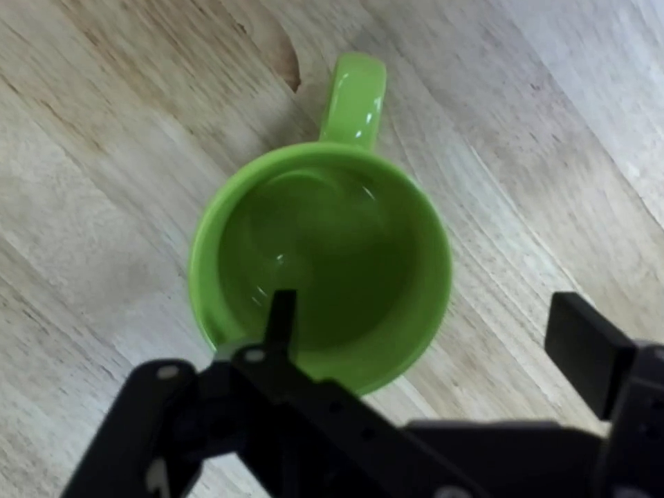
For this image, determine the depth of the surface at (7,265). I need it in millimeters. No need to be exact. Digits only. 251
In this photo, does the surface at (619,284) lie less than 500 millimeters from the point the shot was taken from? yes
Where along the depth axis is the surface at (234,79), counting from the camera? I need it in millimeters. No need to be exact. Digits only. 242
